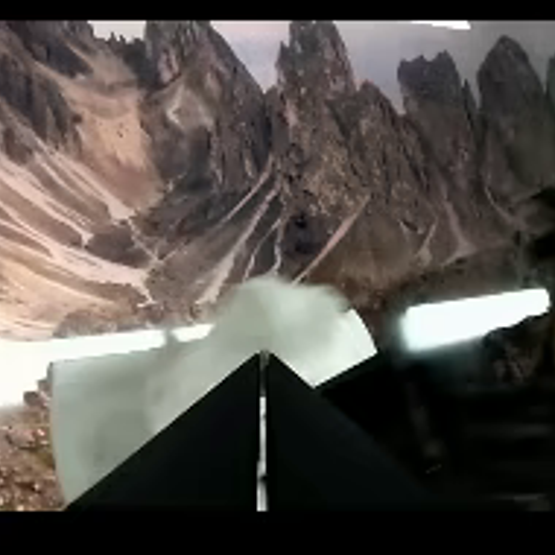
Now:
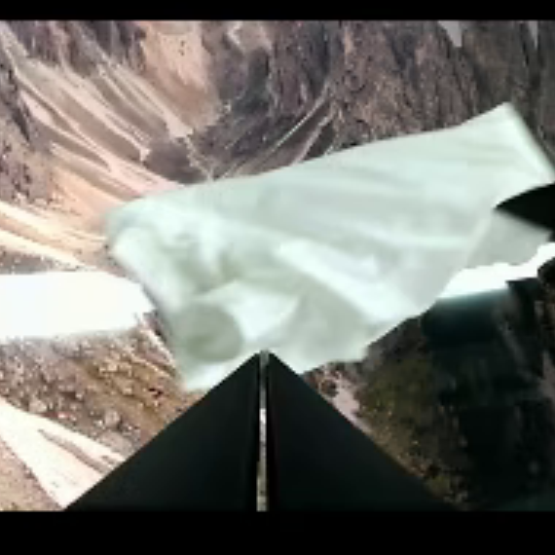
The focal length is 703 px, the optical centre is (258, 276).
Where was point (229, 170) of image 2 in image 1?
[175, 249]
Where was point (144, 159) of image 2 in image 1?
[86, 243]
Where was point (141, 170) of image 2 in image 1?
[84, 255]
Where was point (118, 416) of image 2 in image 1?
hidden
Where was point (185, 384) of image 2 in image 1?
hidden
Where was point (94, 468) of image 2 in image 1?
out of view
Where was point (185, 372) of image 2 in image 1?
hidden
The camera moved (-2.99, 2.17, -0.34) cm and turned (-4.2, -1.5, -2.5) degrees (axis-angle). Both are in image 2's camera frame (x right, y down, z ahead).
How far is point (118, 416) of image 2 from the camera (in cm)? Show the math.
Match in image 1: hidden, so can't triangulate
Depth ≈ 51.9 cm
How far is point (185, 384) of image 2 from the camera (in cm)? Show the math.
Match in image 1: hidden, so can't triangulate
Depth ≈ 54.8 cm
